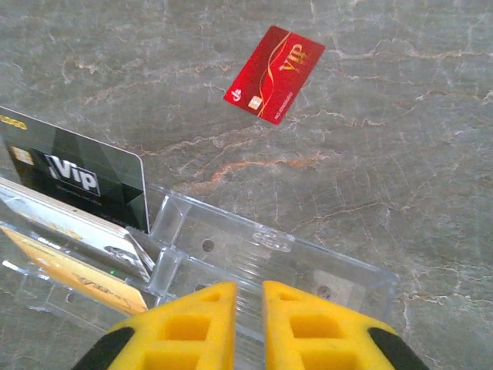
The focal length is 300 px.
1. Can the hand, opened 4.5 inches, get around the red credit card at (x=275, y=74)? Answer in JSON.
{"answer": true}
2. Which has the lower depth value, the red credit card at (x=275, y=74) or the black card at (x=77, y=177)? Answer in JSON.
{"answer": "black card"}
